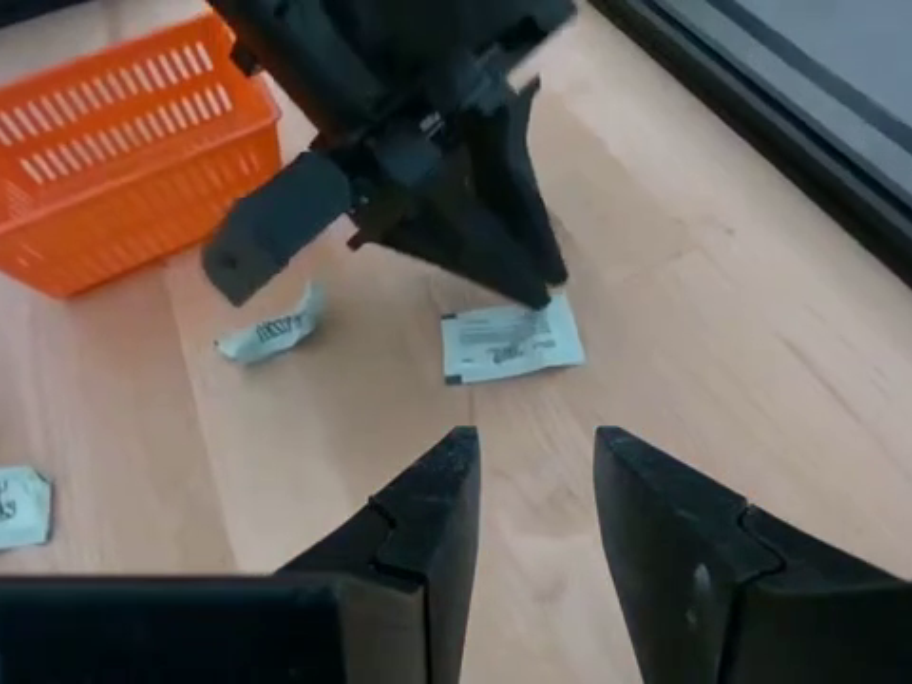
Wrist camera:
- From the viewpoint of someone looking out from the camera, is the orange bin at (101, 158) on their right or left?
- Left.
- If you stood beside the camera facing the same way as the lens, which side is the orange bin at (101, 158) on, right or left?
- Left.
